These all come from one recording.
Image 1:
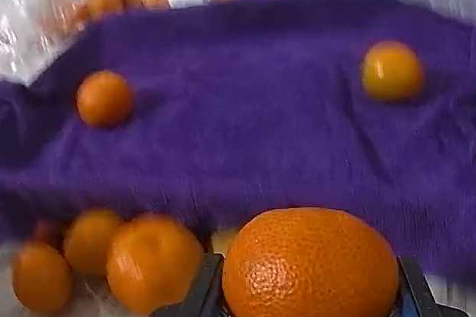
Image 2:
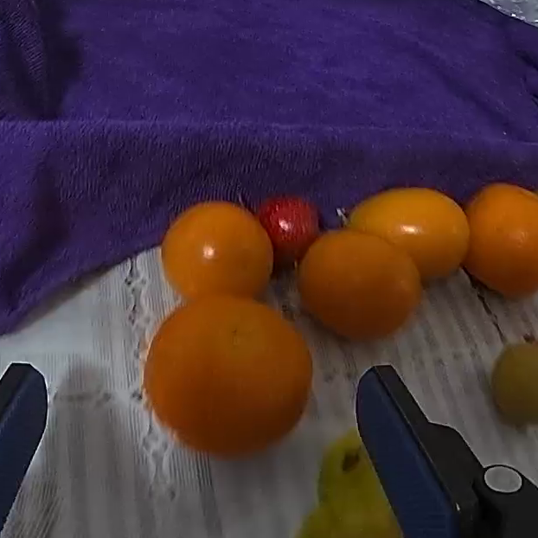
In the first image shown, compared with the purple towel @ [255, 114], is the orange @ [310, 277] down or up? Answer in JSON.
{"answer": "down"}

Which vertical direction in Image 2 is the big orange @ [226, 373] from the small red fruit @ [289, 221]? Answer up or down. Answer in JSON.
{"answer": "down"}

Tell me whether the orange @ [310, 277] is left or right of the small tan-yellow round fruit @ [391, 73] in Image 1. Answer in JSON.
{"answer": "left"}

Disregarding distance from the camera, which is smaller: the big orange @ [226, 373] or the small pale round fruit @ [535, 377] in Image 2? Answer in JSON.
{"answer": "small pale round fruit"}

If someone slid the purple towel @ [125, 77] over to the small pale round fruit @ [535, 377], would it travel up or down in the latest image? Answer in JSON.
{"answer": "down"}

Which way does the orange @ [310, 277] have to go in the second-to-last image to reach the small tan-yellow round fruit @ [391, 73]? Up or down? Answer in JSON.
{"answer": "up"}

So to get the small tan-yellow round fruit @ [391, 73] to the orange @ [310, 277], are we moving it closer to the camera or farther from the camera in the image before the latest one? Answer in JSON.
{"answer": "closer"}

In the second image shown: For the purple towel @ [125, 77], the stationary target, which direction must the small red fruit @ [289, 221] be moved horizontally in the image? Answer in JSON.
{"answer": "left"}

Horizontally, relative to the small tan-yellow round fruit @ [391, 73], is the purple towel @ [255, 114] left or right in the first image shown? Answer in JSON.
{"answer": "left"}

